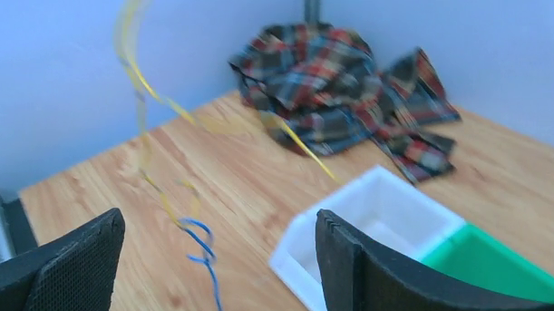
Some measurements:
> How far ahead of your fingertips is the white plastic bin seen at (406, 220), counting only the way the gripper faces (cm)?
18
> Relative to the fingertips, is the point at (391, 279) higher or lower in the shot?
lower
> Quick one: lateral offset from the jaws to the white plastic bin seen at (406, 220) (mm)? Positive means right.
215
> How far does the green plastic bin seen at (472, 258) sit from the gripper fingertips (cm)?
37
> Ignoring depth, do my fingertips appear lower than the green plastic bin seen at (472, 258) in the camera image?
no
